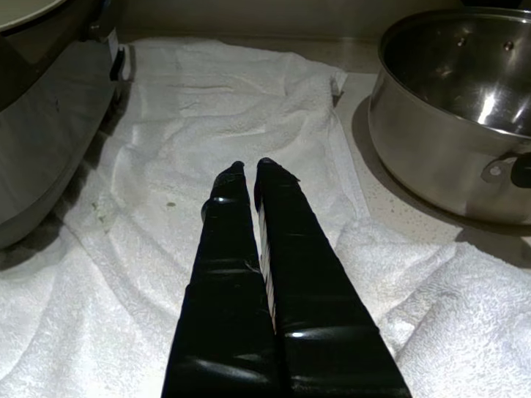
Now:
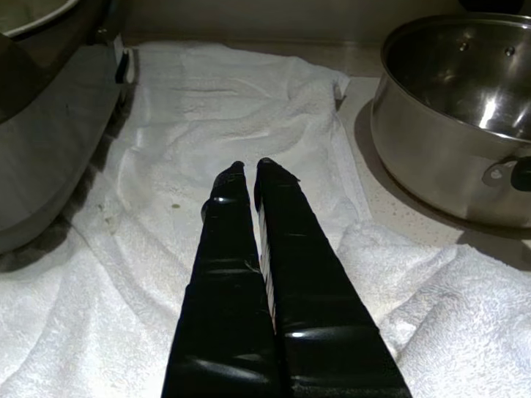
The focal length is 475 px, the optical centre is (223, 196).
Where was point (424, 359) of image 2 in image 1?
[423, 360]
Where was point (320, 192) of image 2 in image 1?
[317, 190]
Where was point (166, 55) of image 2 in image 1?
[162, 51]
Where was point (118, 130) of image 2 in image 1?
[112, 127]
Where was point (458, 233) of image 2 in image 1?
[456, 231]
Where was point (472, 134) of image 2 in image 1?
[470, 130]
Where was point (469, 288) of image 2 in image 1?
[468, 287]
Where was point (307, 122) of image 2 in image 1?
[305, 119]
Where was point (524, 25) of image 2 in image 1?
[523, 20]
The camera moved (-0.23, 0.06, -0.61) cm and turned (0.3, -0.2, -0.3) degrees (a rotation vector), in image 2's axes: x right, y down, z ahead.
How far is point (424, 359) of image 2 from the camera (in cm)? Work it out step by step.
Match in image 1: (423, 360)
Lens distortion: small
With the camera's turn undone = (423, 360) rotated by (-0.3, 0.2, 0.3) degrees = (424, 364)
Shift in y = 364 - 359 = 5 px, too small to triangulate
Depth by eye ≈ 29.5 cm
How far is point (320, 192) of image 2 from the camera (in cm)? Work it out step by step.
Match in image 1: (317, 190)
Lens distortion: small
With the camera's turn undone = (317, 190) rotated by (-0.3, 0.2, 0.3) degrees = (319, 193)
Shift in x = 319 - 320 = -1 px, too small to triangulate
Depth by eye ≈ 49.3 cm
